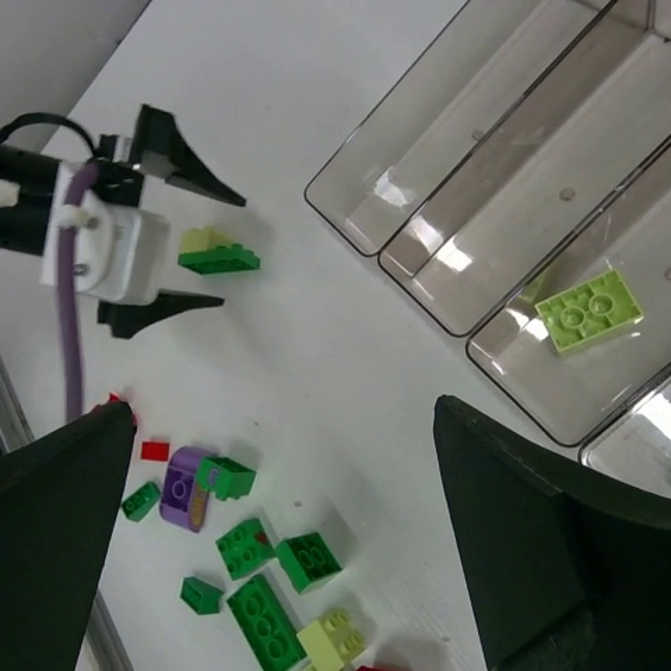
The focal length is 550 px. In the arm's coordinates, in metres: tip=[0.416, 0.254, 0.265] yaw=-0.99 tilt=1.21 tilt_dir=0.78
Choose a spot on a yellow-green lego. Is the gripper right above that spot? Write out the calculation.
Yellow-green lego: pixel (332, 642)
Going straight down, the gripper lands at: (467, 460)
Offset right in the picture ≈ -0.089 m
Offset up in the picture ≈ -0.109 m
Picture right, in the arm's axes = (cos(yaw), sin(yaw)) = (cos(-0.99), sin(-0.99)) = (0.549, -0.836)
Picture up, in the arm's axes = (-sin(yaw), cos(yaw)) = (0.836, 0.549)
Move = offset right × picture right + offset up × picture up = -0.089 × (0.549, -0.836) + (-0.109) × (0.836, 0.549) = (-0.140, 0.015) m
New position = tip + move = (0.416, 0.254) + (-0.140, 0.015) = (0.276, 0.269) m
Length of the move = √((-0.140)² + 0.015²) = 0.141 m
Lined up (within 0.02 m)? 0.141 ≥ 0.02, so no
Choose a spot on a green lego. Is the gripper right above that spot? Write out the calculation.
Green lego: pixel (260, 615)
Going straight down, the gripper lands at: (467, 460)
Offset right in the picture ≈ -0.155 m
Offset up in the picture ≈ -0.102 m
Picture right, in the arm's axes = (cos(yaw), sin(yaw)) = (cos(-0.99), sin(-0.99)) = (0.549, -0.836)
Picture up, in the arm's axes = (-sin(yaw), cos(yaw)) = (0.836, 0.549)
Move = offset right × picture right + offset up × picture up = -0.155 × (0.549, -0.836) + (-0.102) × (0.836, 0.549) = (-0.170, 0.074) m
New position = tip + move = (0.416, 0.254) + (-0.170, 0.074) = (0.246, 0.328) m
Length of the move = √((-0.170)² + 0.074²) = 0.185 m
Lined up (within 0.02 m)? 0.185 ≥ 0.02, so no
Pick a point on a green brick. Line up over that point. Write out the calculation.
Green brick: pixel (222, 475)
Going straight down, the gripper lands at: (467, 460)
Offset right in the picture ≈ -0.172 m
Offset up in the picture ≈ -0.004 m
Picture right, in the arm's axes = (cos(yaw), sin(yaw)) = (cos(-0.99), sin(-0.99)) = (0.549, -0.836)
Picture up, in the arm's axes = (-sin(yaw), cos(yaw)) = (0.836, 0.549)
Move = offset right × picture right + offset up × picture up = -0.172 × (0.549, -0.836) + (-0.004) × (0.836, 0.549) = (-0.098, 0.142) m
New position = tip + move = (0.416, 0.254) + (-0.098, 0.142) = (0.318, 0.396) m
Length of the move = √((-0.098)² + 0.142²) = 0.173 m
Lined up already (within 0.02 m)? 0.173 ≥ 0.02, so no
